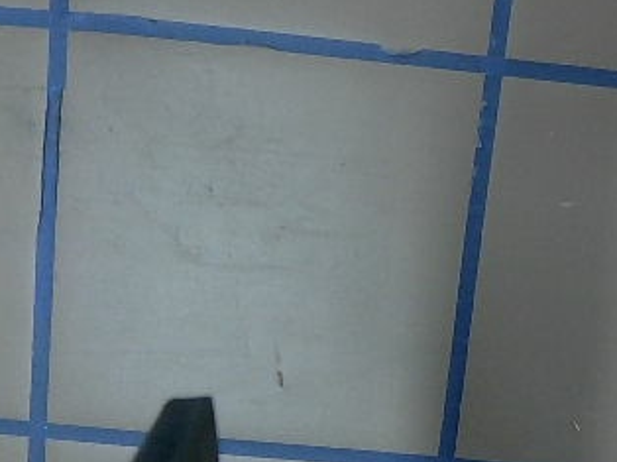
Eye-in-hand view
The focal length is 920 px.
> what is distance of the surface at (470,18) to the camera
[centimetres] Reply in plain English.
The distance from the camera to the surface at (470,18) is 49.1 cm.
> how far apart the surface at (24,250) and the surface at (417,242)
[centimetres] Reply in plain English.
The real-world distance between the surface at (24,250) and the surface at (417,242) is approximately 22.0 cm.
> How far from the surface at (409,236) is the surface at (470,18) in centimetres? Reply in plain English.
The actual distance between the surface at (470,18) and the surface at (409,236) is close to 12.6 cm.
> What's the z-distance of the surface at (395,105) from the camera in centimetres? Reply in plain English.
The surface at (395,105) lies at roughly 50.4 cm from the camera.
